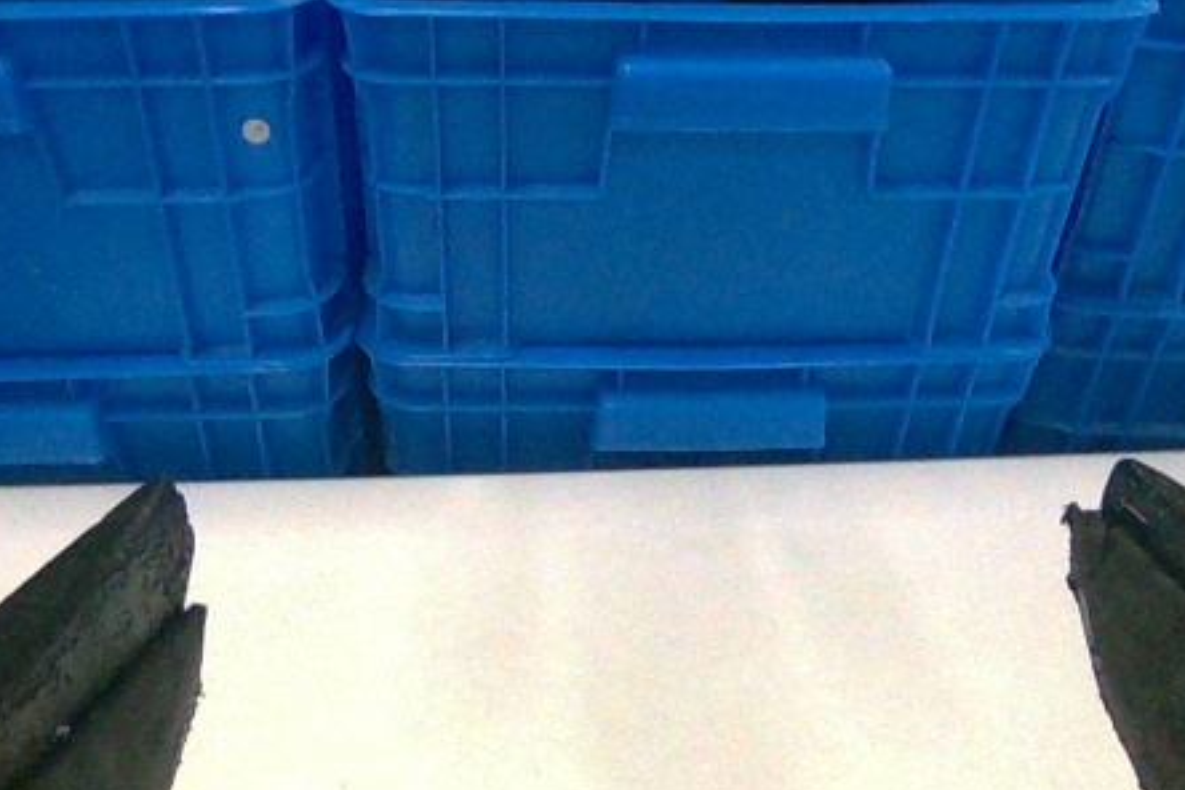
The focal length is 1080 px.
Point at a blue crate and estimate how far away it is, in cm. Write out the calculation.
Position in the image: (665, 169)
Edge pixels: (360, 92), (1117, 83)
Size in the image = √((1117 - 360)² + (92 - 83)²) = 757 px
Real size ≈ 29.5 cm
Depth = focal length · real size / size in the image = 1080 · 29.5 / 757 = 42.1 cm
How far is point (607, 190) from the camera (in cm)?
43.3
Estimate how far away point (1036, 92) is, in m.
0.418
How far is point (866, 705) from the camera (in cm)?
38.1
